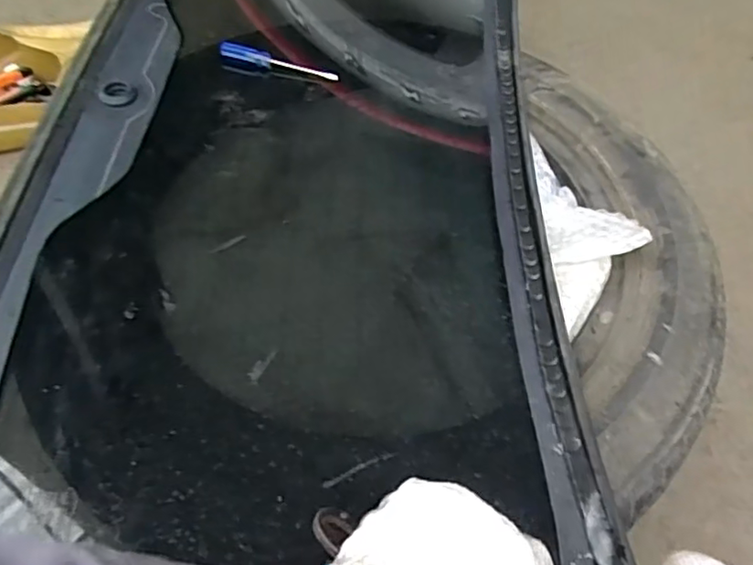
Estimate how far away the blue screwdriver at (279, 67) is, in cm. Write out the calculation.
Edges: (219, 50), (338, 82)
Real span across the line of sight ≈ 12.8 cm
Apparent span = √((338 - 219)² + (82 - 50)²) = 123 px
Focal length ≈ 590 px
Distance = focal length × real span / apparent span = 590 × 12.8 / 123 = 61.4 cm
